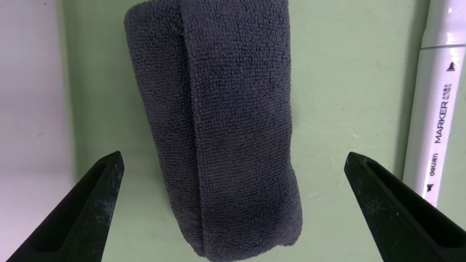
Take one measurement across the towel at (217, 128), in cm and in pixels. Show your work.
Physical span ≈ 6.1 cm
Edge pixels: (152, 133), (291, 124)
Span in the image = √((291 - 152)² + (133 - 124)²) = 139 px
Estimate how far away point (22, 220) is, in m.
0.17
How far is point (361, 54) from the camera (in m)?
0.15
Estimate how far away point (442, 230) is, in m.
0.08
